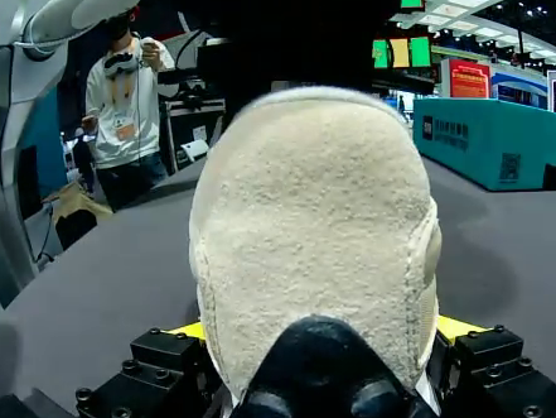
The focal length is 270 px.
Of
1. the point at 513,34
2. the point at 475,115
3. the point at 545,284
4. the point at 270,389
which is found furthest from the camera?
the point at 513,34

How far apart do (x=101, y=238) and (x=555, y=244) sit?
0.552 m

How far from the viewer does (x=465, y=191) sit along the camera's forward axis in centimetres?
31.5

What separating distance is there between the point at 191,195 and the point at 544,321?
487mm

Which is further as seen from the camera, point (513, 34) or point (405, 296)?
point (513, 34)

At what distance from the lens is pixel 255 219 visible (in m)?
0.068

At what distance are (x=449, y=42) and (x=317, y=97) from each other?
744.8 cm

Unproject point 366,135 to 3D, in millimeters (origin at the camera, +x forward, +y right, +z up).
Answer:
(64, 22, 19)

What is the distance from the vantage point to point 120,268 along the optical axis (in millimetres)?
240

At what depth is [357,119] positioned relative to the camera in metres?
0.065

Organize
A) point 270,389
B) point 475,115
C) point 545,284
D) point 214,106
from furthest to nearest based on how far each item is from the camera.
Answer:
point 214,106 → point 475,115 → point 545,284 → point 270,389

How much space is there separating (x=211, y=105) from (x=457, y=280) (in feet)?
8.474

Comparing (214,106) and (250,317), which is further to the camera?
(214,106)

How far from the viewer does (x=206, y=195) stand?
2.96 inches

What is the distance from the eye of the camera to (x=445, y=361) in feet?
0.212

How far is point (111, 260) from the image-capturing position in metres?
0.256

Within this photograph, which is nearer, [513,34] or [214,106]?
[214,106]

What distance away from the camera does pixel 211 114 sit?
2411mm

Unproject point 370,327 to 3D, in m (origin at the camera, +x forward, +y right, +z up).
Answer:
(0.057, 0.021, -0.029)

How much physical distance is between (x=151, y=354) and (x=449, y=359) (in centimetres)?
9.5

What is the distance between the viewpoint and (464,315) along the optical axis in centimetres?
12.5

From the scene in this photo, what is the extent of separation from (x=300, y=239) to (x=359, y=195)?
0.059ft

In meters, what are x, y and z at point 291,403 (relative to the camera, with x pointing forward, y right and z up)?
(0.049, 0.001, -0.044)
